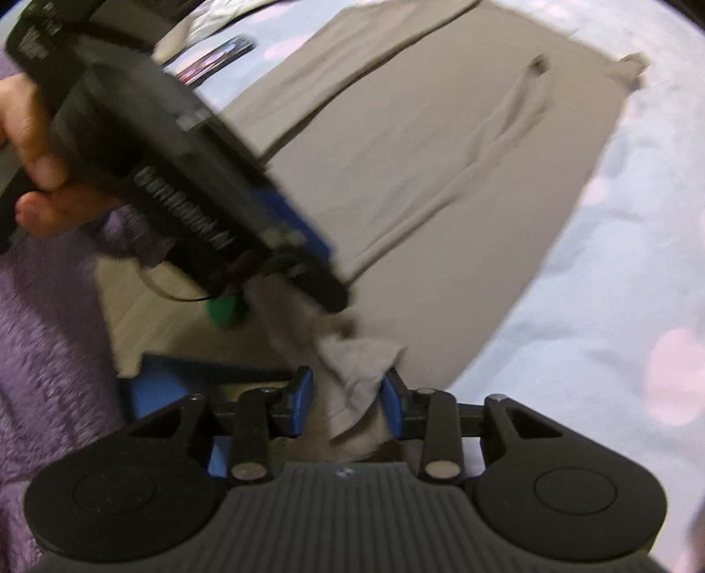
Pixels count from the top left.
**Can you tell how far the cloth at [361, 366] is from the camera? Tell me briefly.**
The depth is 15.4 cm.

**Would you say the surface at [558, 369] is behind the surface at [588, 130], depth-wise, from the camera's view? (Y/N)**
N

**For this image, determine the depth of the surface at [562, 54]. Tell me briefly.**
The camera is 23.6 cm from the surface at [562, 54].

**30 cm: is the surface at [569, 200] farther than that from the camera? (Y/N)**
N

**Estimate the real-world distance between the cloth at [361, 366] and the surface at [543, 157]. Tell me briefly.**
About 19.3 cm apart.

